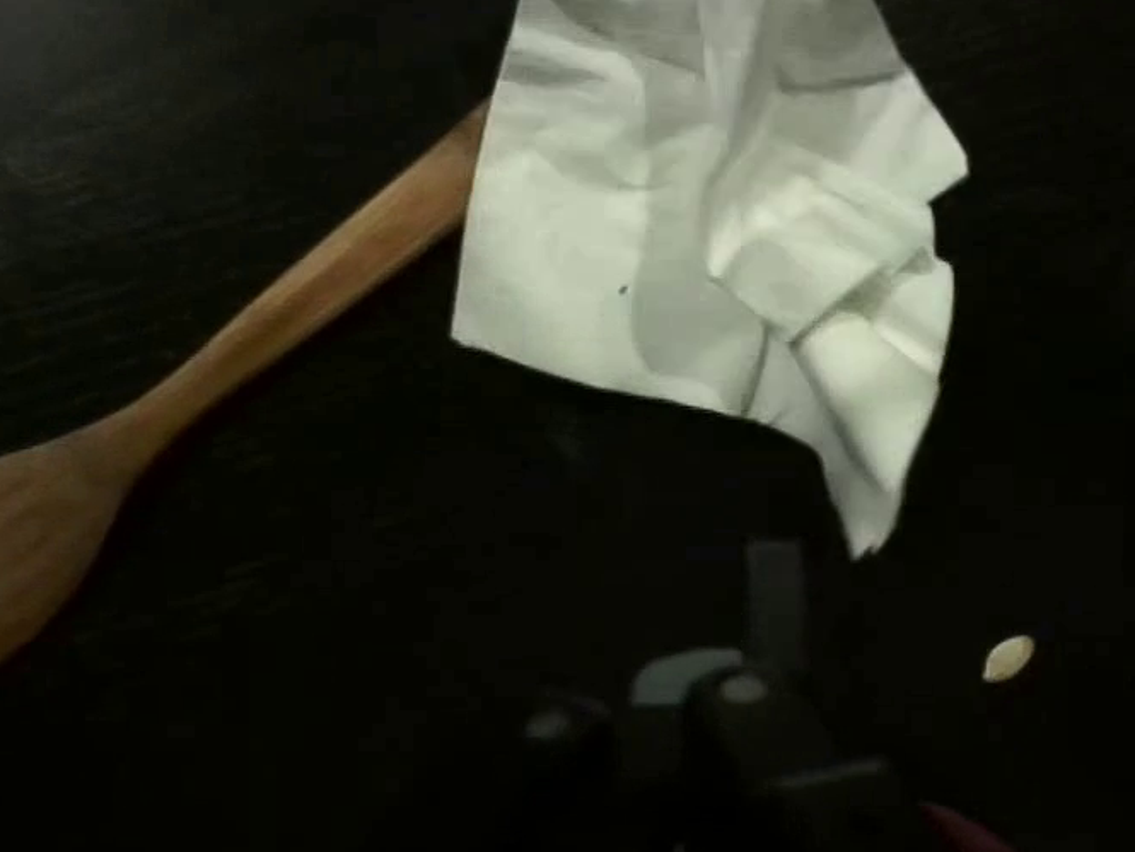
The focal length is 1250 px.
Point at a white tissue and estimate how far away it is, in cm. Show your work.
Pixel: (707, 272)
Edges: (482, 150), (933, 235)
Apparent size = √((933 − 482)² + (235 − 150)²) = 459 px
True size ≈ 12.7 cm
Depth = focal length × true size ÷ apparent size = 1250 × 12.7 ÷ 459 = 34.6 cm
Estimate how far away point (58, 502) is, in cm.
32.6
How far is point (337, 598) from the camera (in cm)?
35.4
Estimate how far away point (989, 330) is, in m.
0.378
